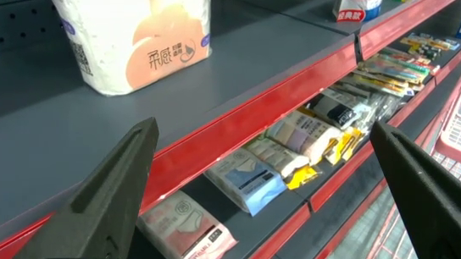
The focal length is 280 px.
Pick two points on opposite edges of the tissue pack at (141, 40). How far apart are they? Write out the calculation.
Physical size ≈ 15.0 cm
Endpoints: (69, 40), (208, 40)
Apparent size = 208 - 69 = 139 px
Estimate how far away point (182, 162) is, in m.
0.266
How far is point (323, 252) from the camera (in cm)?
103.4
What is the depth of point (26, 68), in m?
0.354
